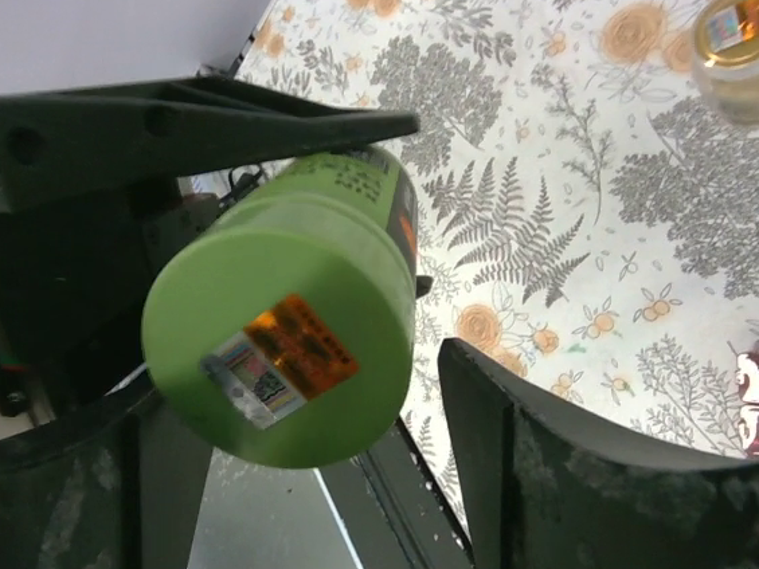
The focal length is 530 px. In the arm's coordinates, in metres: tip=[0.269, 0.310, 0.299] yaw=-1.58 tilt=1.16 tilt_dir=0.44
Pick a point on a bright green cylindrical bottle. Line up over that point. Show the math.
Bright green cylindrical bottle: pixel (277, 328)
Spot straight below the gripper: (629, 342)
Error right in the picture ≈ 0.036 m (measured in the arm's xy plane; from this camera angle, the point appears left of the landing spot)
Error up in the picture ≈ 0.006 m
Picture right, in the arm's axes = (cos(yaw), sin(yaw)) = (cos(-1.58), sin(-1.58)) = (-0.009, -1.000)
Picture up, in the arm's axes = (-sin(yaw), cos(yaw)) = (1.000, -0.009)
Move = error right * picture right + error up * picture up = 0.036 * (-0.009, -1.000) + 0.006 * (1.000, -0.009) = (0.006, -0.036) m
New position = tip + move = (0.269, 0.310) + (0.006, -0.036) = (0.275, 0.274) m
Distance to move = sqrt(0.006^2 + (-0.036)^2) = 0.036 m
Lined up to begin with (within 0.02 m)? 0.036 >= 0.02, so no
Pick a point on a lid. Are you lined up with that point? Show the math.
Lid: pixel (727, 23)
Spot straight below the gripper: (629, 342)
Error right in the picture ≈ 0.078 m
Error up in the picture ≈ 0.148 m
Picture right, in the arm's axes = (cos(yaw), sin(yaw)) = (cos(-1.58), sin(-1.58)) = (-0.009, -1.000)
Picture up, in the arm's axes = (-sin(yaw), cos(yaw)) = (1.000, -0.009)
Move = error right * picture right + error up * picture up = 0.078 * (-0.009, -1.000) + 0.148 * (1.000, -0.009) = (0.147, -0.079) m
New position = tip + move = (0.269, 0.310) + (0.147, -0.079) = (0.416, 0.231) m
Distance to move = sqrt(0.147^2 + (-0.079)^2) = 0.167 m
Lined up (within 0.02 m)? 0.167 >= 0.02, so no
